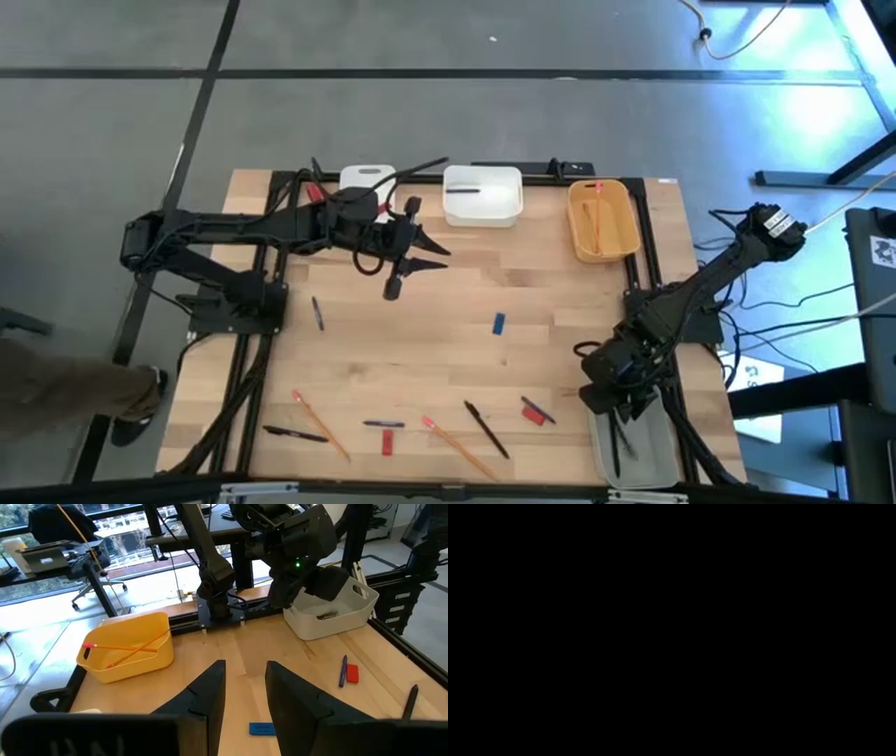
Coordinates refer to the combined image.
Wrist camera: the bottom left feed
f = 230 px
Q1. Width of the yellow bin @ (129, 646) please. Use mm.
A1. 210 mm

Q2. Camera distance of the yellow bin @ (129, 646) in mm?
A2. 609 mm, roughly.

